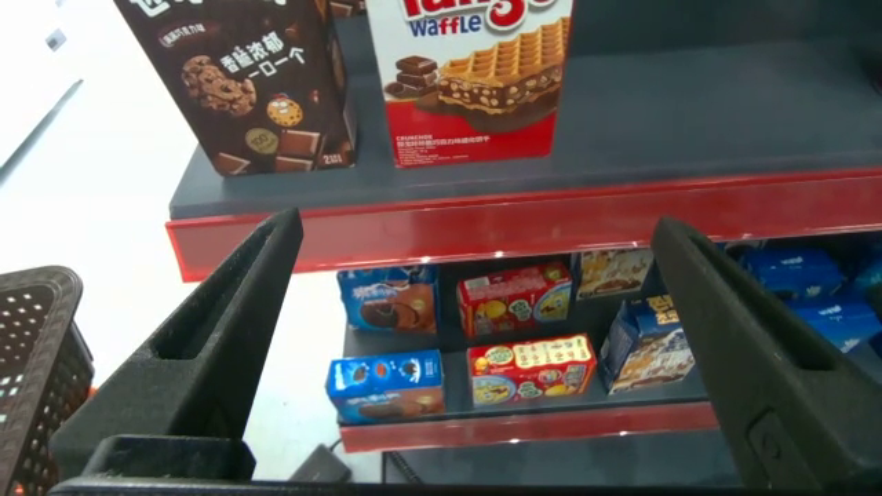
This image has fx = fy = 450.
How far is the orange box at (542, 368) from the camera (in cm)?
52.1
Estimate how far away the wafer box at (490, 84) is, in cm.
23.6
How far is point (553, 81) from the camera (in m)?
0.235
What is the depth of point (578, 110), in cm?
29.6
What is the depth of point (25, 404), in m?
0.264
